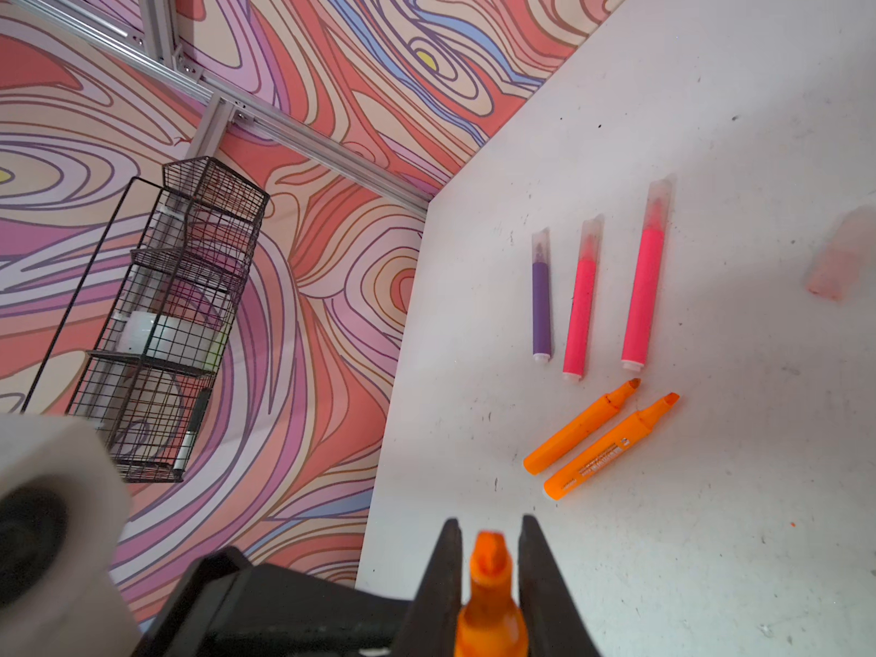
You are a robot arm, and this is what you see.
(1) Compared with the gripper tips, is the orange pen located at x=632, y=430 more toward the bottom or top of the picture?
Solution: Top.
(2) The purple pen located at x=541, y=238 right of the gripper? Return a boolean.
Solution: True
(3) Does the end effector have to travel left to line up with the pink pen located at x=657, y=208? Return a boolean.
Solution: False
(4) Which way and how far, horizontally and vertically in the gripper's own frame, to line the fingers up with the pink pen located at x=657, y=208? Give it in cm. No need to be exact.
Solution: Right 13 cm, then up 4 cm.
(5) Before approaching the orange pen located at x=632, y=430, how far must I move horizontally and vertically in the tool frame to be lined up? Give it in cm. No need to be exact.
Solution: Right 10 cm, then down 7 cm.
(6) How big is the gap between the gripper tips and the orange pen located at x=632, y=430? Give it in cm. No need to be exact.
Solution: Approximately 17 cm.
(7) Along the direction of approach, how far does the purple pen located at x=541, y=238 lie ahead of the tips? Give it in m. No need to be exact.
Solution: Approximately 0.33 m.
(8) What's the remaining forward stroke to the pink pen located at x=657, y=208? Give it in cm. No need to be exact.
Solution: Approximately 22 cm.
